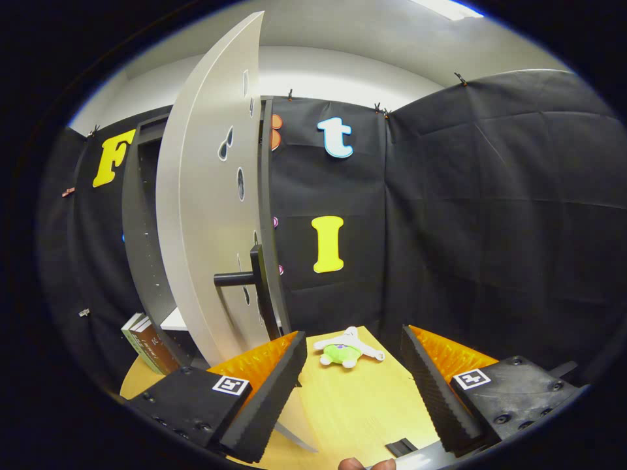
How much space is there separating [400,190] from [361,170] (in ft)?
0.749

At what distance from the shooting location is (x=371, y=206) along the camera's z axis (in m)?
1.064

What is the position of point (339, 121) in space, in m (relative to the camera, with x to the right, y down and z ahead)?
(0.107, -0.661, 0.936)

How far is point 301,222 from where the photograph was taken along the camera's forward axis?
3.248ft

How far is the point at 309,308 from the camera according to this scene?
106.7 cm

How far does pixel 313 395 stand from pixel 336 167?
42.71 inches

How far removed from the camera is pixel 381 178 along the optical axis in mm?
1055

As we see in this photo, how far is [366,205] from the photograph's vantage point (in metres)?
1.056

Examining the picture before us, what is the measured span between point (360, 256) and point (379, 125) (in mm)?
848

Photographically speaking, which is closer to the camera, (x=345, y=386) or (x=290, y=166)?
(x=345, y=386)

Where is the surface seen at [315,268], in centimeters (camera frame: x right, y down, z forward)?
(0.5, 18.9, 104.0)

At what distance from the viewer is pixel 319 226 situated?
1.013 metres

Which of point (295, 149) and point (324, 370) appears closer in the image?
point (324, 370)

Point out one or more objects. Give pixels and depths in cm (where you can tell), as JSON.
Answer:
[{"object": "white shelf", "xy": [174, 321], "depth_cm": 45.7}, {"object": "cabinet door", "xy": [207, 222]}, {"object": "small plush toy", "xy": [347, 349]}, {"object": "wooden table", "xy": [357, 405]}, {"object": "black handle", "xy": [253, 281]}, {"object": "person", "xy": [354, 464]}]

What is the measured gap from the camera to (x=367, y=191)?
104.6 cm

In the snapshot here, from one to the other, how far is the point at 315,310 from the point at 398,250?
1.877 feet

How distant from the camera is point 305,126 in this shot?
2.990 feet
